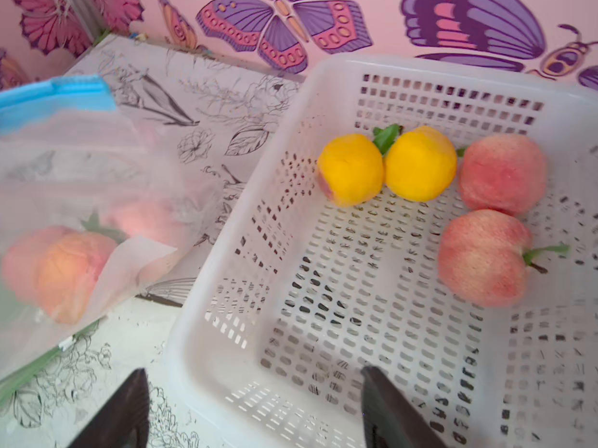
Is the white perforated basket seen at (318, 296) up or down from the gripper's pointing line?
down
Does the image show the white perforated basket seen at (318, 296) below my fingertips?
no
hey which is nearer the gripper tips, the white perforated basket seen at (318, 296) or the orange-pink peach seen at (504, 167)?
the white perforated basket
